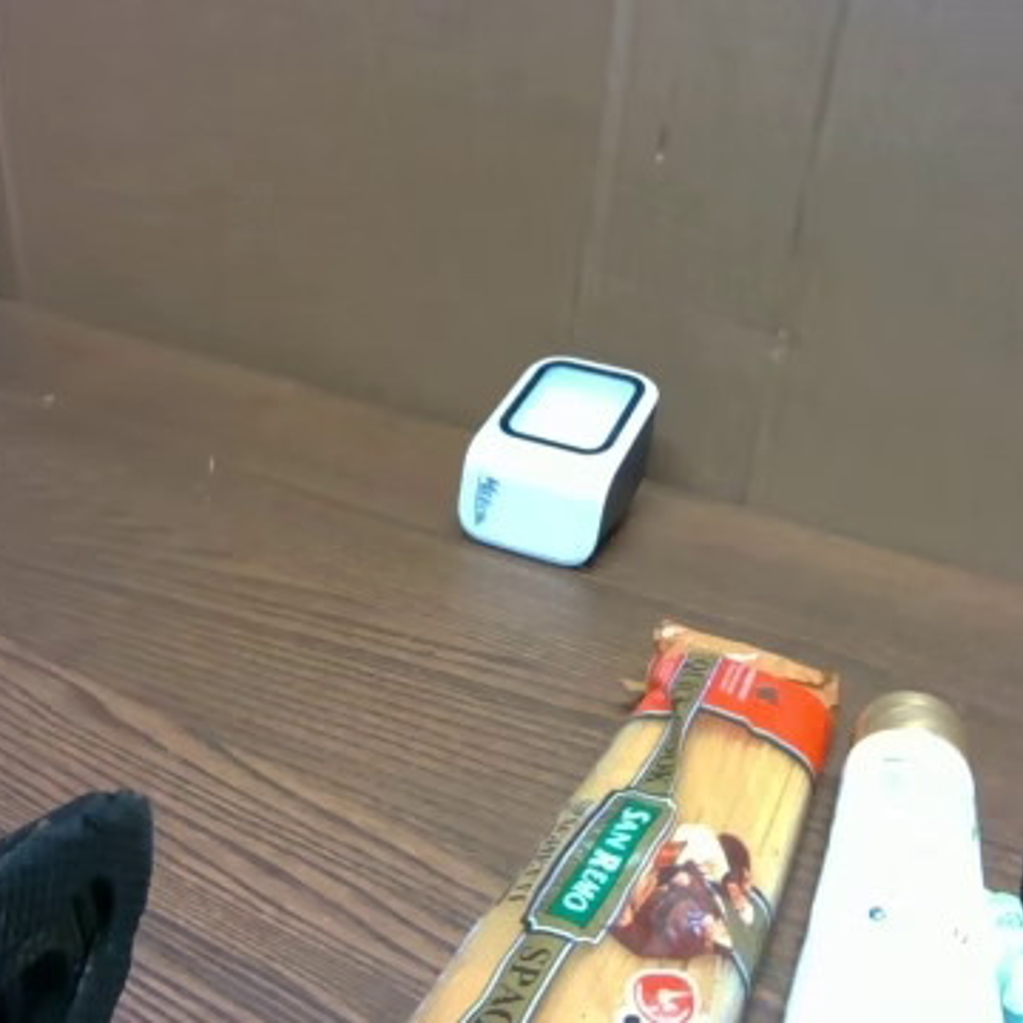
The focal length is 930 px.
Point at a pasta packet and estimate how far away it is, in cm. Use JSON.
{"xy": [618, 939], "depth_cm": 26.6}
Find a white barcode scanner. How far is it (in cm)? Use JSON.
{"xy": [555, 464], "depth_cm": 52.9}
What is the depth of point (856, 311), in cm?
58.3
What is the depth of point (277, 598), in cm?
47.6
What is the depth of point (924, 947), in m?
0.277
